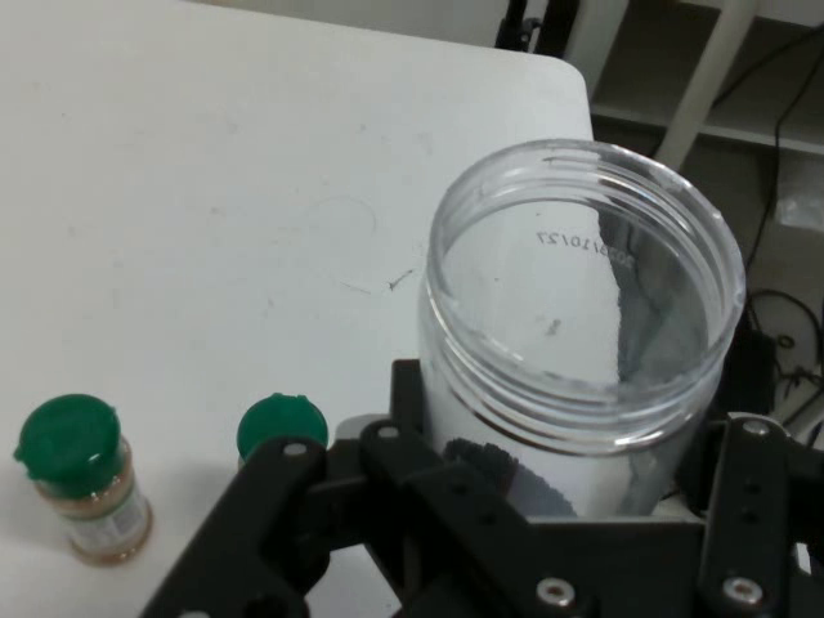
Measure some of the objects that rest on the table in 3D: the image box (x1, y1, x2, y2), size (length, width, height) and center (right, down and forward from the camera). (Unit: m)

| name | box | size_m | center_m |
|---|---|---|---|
| spice bottle with green cap | [14, 394, 152, 564] | [0.036, 0.034, 0.101] | [-0.135, 0.079, 0.338] |

